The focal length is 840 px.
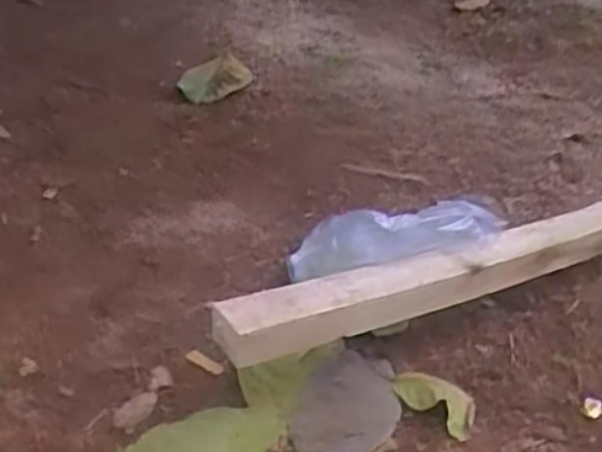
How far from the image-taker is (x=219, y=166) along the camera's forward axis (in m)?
1.277

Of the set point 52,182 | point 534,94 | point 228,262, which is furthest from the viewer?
point 534,94

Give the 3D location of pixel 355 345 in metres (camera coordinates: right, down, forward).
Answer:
(0.060, 0.132, 0.931)

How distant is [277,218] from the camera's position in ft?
3.767

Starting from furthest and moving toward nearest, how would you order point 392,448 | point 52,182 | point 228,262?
point 52,182 > point 228,262 > point 392,448

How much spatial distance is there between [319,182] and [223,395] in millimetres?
411

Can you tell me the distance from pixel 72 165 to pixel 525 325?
2.322 ft

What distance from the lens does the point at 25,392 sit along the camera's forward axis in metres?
0.903

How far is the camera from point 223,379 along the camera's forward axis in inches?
35.77

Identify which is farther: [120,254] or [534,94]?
[534,94]

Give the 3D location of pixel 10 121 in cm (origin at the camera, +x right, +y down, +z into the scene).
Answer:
(-51.5, -18.5, 149.1)

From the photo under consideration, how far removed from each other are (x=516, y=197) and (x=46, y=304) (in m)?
0.641

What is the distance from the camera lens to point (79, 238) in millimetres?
1154

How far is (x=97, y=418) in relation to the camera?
86.1cm

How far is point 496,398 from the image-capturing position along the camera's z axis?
0.864m

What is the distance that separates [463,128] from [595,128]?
0.202 m

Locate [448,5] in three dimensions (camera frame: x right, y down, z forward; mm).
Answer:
(306, -457, 1779)

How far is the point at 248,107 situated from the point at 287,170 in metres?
0.234

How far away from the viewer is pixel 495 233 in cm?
92.6

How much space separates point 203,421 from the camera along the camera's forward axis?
0.833 metres

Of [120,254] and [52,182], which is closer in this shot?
[120,254]

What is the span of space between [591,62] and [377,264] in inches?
32.87
